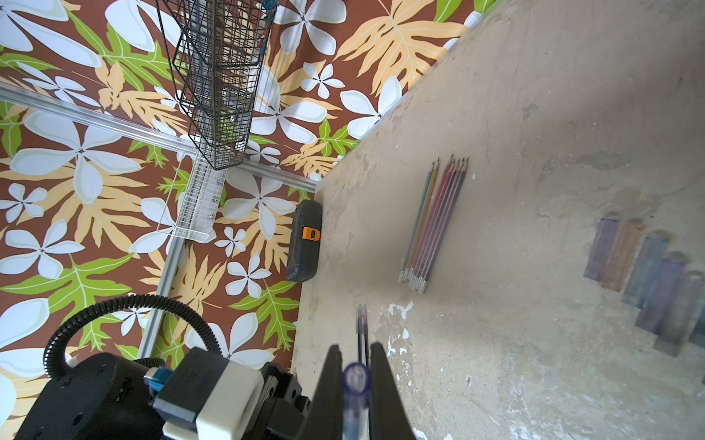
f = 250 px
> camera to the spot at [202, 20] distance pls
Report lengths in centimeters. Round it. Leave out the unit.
41
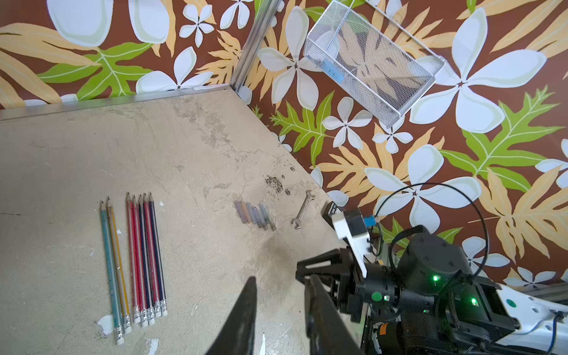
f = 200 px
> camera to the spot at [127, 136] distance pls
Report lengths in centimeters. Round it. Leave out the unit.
39
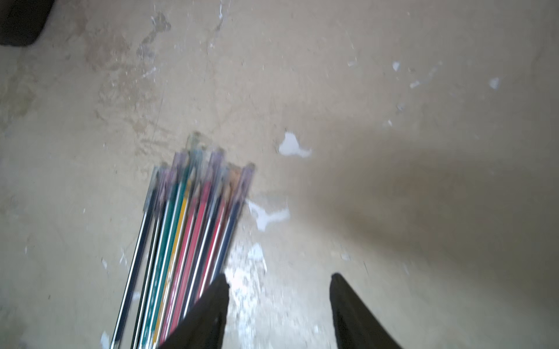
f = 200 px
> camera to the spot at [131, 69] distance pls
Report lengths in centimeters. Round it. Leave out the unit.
24
